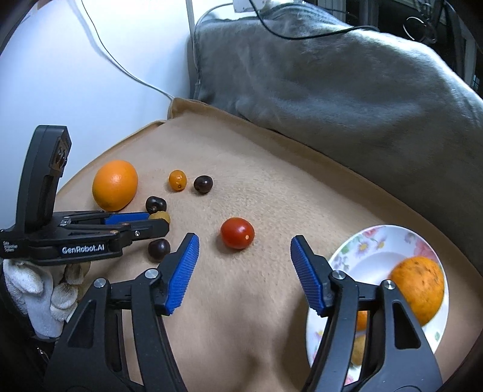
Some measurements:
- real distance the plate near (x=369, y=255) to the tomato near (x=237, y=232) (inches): 5
